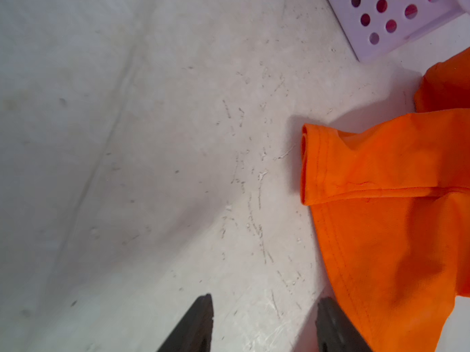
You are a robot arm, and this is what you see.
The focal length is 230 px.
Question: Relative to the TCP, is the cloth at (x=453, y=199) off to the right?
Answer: Yes

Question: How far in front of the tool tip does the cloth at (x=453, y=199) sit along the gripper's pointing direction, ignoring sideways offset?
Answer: 97 millimeters

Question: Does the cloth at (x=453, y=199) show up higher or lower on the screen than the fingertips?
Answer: Higher

